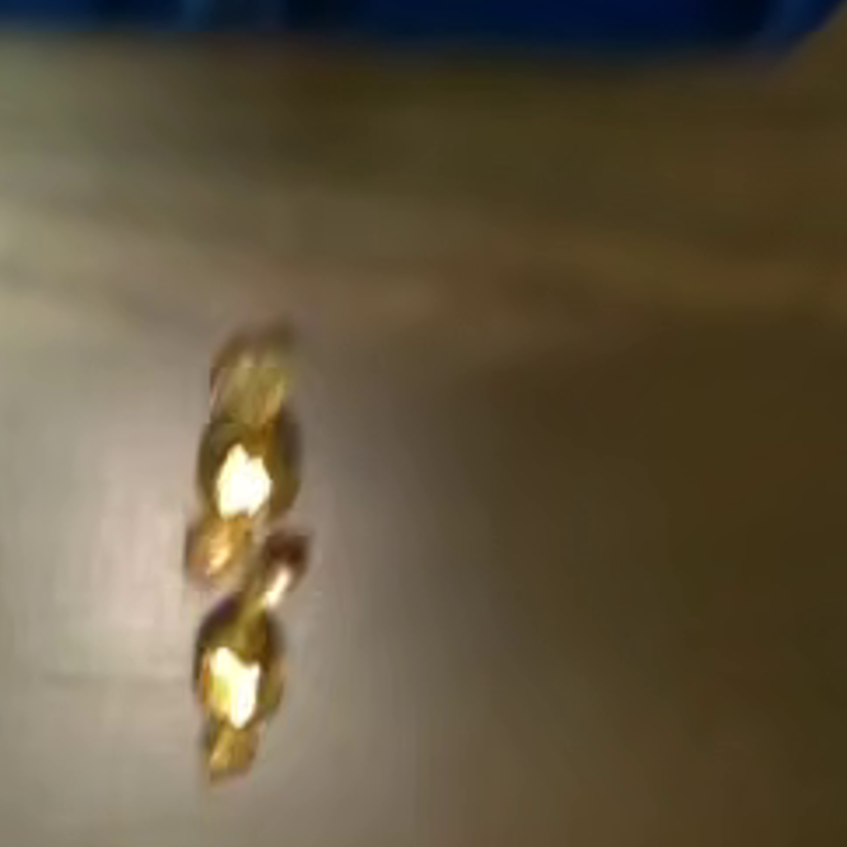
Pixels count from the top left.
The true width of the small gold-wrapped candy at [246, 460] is 2 centimeters.
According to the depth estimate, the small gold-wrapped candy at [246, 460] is 25 centimeters from the camera.
